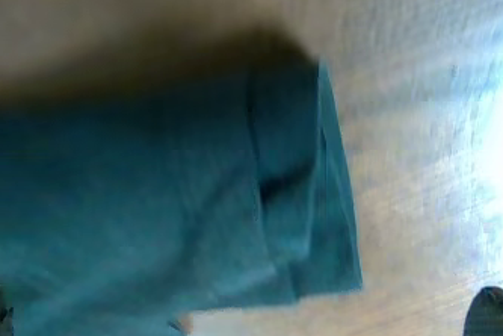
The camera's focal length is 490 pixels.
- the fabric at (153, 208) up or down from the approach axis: down
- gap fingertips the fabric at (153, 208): 86 millimetres
